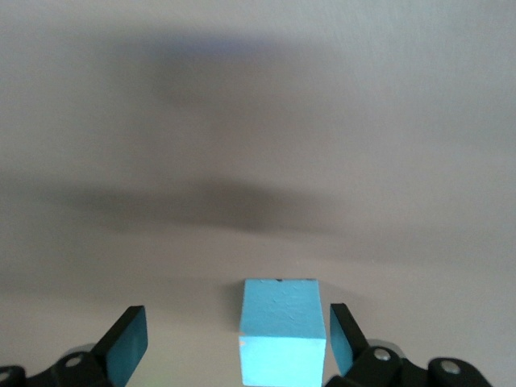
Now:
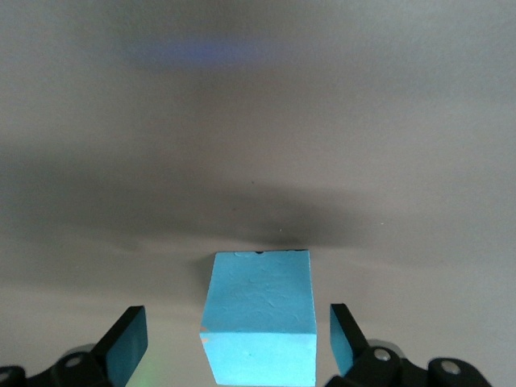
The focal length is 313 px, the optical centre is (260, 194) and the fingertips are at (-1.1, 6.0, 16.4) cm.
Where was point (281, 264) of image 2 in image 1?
[297, 289]
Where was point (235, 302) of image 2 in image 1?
[264, 316]
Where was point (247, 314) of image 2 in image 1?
[273, 324]
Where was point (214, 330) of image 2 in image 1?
[250, 334]
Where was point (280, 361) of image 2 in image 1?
[296, 363]
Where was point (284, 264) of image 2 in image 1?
[299, 289]
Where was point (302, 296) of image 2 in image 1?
[314, 312]
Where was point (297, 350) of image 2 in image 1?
[311, 352]
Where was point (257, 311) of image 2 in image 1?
[281, 322]
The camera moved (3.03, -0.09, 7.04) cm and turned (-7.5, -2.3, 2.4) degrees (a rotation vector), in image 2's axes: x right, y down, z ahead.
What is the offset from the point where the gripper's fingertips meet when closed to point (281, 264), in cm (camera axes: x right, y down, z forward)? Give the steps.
Match in image 1: (297, 289)
Lens distortion: small
Without the rotation = (297, 289) rotated by (7.5, 2.3, -2.4) degrees = (312, 244)
Shift in x = 312 - 281 = 31 px
Pixels from centre = 312 - 260 = 52 px
Depth = (focal length · move right - pixels from centre · move ahead) / shift = (313 · 3.03 - 52 · 7.04) / 31 = (948.39 - 366.08) / 31 = 582.31 / 31 = 18.8 cm
Right of the camera = (x - centre x) · depth / focal length = (281 - 260) · 18.8 / 313 = 1.3 cm
Down from the camera = (y - centre y) · depth / focal length = (264 - 194) · 18.8 / 313 = 4.2 cm
Offset = (right, down, depth) - fingertips = (1.3, 4.2, 18.8) - (-1.1, 6.0, 16.4) = (2.4, -1.8, 2.4) cm
Between the fingers? no
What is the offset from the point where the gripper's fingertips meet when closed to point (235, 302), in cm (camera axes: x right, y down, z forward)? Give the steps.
Match in image 1: (264, 316)
Lens distortion: small
Without the rotation = (264, 316) rotated by (7.5, 2.3, -2.4) degrees = (280, 270)
Shift in x = 280 - 235 = 45 px
Pixels from centre = 280 - 260 = 20 px
Depth = (focal length · move right - pixels from centre · move ahead) / shift = (313 · 3.03 - 20 · 7.04) / 45 = (948.39 - 140.8) / 45 = 807.59 / 45 = 17.9 cm
Right of the camera = (x - centre x) · depth / focal length = (235 - 260) · 17.9 / 313 = -1.4 cm
Down from the camera = (y - centre y) · depth / focal length = (302 - 194) · 17.9 / 313 = 6.2 cm
Offset = (right, down, depth) - fingertips = (-1.4, 6.2, 17.9) - (-1.1, 6.0, 16.4) = (-0.3, 0.2, 1.5) cm
Between the fingers? maybe
